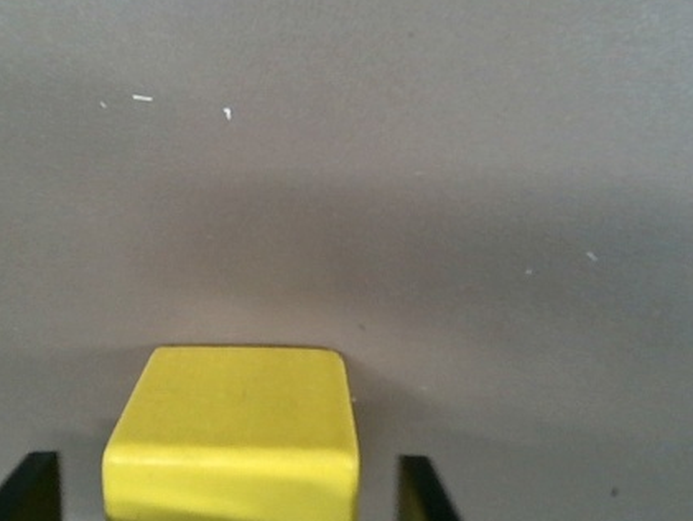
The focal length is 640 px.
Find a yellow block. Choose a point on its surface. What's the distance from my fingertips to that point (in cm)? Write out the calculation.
Where the fingertips would meet: at (235, 477), depth ≈ 16.4 cm
Yellow block: at (231, 460), depth ≈ 12.1 cm
Ahead = object depth - fingertip depth = 12.1 - 16.4 = -4.3 cm
Right of the fingertips ≈ 0.2 cm
Down from the fingertips ≈ -1.9 cm
Total distance = sqrt(ahead^2 + right^2 + down^2) = sqrt((-4.3)^2 + 0.2^2 + (-1.9)^2) = 4.7 cm
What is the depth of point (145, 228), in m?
0.159
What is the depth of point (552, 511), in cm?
17.5
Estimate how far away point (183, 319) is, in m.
0.165
